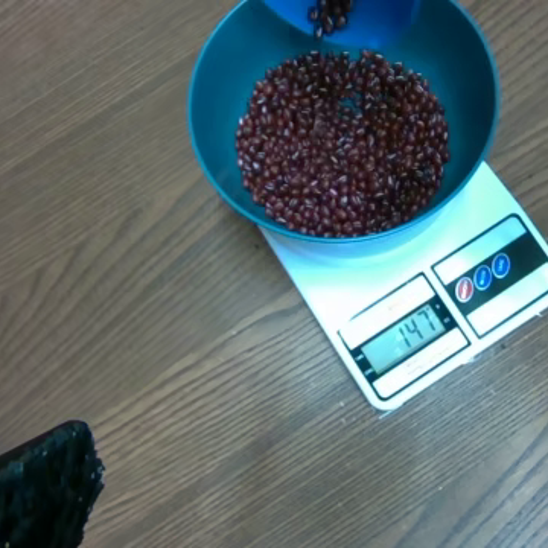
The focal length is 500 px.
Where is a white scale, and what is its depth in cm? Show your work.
Position in the image: (417, 296)
Opposite edges: (321, 325), (515, 201)
Size in the image = √((515 − 321)² + (325 − 201)²) = 230 px
True size ≈ 15.1 cm
Depth = focal length × true size ÷ size in the image = 500 × 15.1 ÷ 230 = 32.8 cm
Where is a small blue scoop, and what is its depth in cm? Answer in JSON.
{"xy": [366, 29], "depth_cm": 31.0}
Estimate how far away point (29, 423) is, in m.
0.337
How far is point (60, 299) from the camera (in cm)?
35.7
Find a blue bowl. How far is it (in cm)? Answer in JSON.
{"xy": [440, 47], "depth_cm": 29.8}
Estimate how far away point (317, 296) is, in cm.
32.2
